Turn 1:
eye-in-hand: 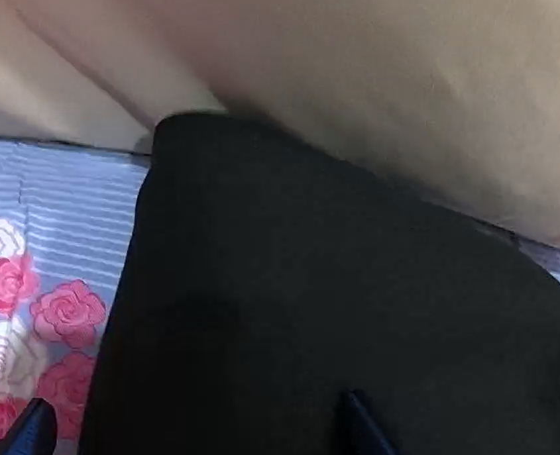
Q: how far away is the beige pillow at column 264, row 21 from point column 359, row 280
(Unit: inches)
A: 4.3
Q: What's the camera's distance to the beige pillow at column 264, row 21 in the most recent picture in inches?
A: 5.7
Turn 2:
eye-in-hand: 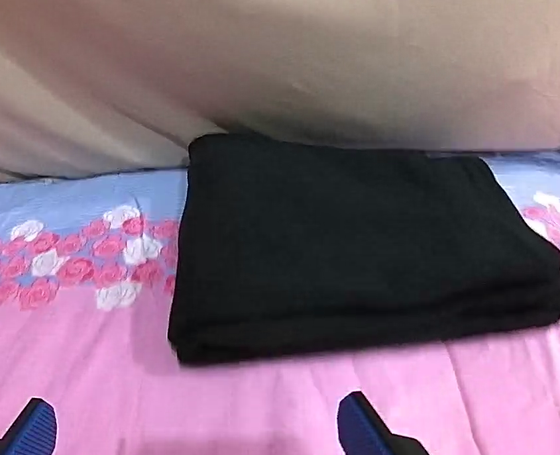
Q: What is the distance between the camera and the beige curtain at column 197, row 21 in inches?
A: 11.9
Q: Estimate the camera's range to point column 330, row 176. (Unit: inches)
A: 14.5
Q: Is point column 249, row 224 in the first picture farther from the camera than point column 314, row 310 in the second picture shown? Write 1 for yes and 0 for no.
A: 0
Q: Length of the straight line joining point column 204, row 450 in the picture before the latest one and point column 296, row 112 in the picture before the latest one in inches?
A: 5.9
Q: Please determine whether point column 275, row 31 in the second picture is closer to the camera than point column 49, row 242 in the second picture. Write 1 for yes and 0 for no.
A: 1
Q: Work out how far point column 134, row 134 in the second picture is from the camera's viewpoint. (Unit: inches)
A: 16.5
